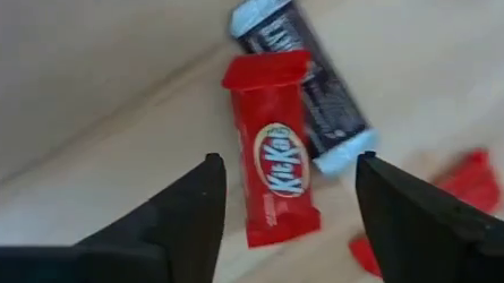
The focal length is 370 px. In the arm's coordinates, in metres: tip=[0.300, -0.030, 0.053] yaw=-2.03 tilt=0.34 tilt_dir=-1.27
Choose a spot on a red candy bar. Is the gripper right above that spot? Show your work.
Red candy bar: at (264, 75)
Where the gripper would land: (255, 138)
Error right in the picture ≈ 0.003 m
Error up in the picture ≈ 0.027 m
Picture right, in the arm's axes = (cos(yaw), sin(yaw)) = (cos(-2.03), sin(-2.03)) = (-0.443, -0.896)
Picture up, in the arm's axes = (-sin(yaw), cos(yaw)) = (0.896, -0.443)
Move = error right × picture right + error up × picture up = 0.003 × (-0.443, -0.896) + 0.027 × (0.896, -0.443) = (0.023, -0.015) m
Target = tip + move = (0.300, -0.030) + (0.023, -0.015) = (0.323, -0.045) m
Length of the move = √(0.023² + (-0.015)²) = 0.027 m
Lined up (within 0.02 m)? 0.027 ≥ 0.02, so no
